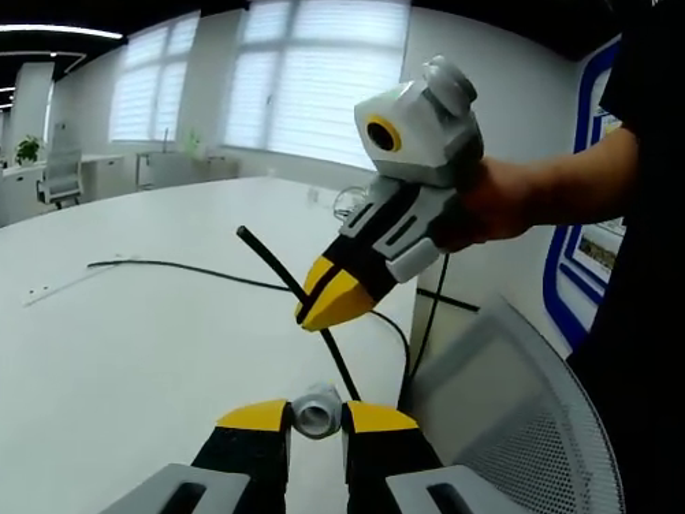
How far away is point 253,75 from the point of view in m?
2.473

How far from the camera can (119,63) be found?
2922mm

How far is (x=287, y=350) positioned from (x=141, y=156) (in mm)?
3450

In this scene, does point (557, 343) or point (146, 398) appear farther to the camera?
point (557, 343)

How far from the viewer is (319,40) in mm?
2194

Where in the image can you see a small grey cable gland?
[313, 410]

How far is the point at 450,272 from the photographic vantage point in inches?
93.73

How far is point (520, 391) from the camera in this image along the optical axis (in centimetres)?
21.9

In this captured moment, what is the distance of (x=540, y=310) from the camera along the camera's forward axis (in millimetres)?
1849

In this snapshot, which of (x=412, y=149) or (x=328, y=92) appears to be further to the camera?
(x=328, y=92)

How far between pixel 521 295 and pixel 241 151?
9.936 ft

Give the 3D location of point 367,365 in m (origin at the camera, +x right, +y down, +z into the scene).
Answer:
(0.037, 0.153, 0.388)

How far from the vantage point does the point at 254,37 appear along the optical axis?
2339 millimetres

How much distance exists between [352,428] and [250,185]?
169.8 centimetres

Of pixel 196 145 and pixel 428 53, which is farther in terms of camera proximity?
pixel 196 145

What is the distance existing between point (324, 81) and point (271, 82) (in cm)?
57.0

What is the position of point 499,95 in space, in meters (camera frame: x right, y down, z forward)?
(1.303, -1.318, 1.828)

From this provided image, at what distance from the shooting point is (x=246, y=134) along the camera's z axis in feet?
8.775
